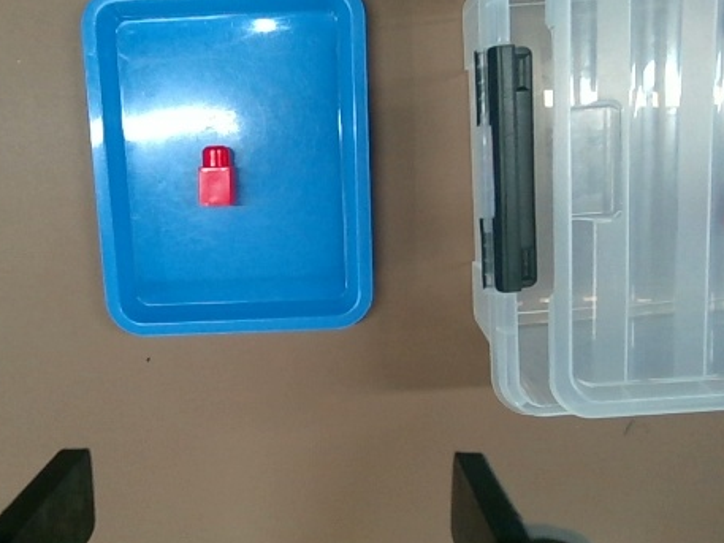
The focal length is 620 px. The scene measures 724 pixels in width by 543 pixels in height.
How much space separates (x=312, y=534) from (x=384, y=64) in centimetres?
50.9

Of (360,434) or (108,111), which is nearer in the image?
(108,111)

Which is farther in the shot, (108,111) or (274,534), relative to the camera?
(274,534)

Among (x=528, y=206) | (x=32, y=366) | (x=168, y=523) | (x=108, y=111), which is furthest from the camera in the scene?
(x=168, y=523)

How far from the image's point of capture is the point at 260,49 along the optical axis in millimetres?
586

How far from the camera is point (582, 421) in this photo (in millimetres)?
687

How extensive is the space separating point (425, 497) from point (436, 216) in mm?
311

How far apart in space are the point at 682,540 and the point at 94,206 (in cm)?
73.9

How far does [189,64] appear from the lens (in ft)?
1.910

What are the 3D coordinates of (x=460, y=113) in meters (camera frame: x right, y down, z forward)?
(0.096, -0.158, 0.616)

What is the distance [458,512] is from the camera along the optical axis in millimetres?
149

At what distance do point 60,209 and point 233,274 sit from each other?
187mm

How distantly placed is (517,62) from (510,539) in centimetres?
38.8

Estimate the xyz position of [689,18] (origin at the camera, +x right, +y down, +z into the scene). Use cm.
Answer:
(24.2, -18.8, 46.8)

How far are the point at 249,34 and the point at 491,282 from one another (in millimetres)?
333

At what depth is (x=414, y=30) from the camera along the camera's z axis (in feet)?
1.959

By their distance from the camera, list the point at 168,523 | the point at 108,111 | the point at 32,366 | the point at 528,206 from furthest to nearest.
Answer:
the point at 168,523 → the point at 32,366 → the point at 108,111 → the point at 528,206

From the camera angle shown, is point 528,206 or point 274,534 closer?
point 528,206

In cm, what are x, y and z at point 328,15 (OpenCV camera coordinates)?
(-3.3, -24.7, 58.4)

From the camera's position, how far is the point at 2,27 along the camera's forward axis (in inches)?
22.08

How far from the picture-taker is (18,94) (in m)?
0.573

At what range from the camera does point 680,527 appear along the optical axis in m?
0.720

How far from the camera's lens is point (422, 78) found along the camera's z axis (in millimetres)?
606
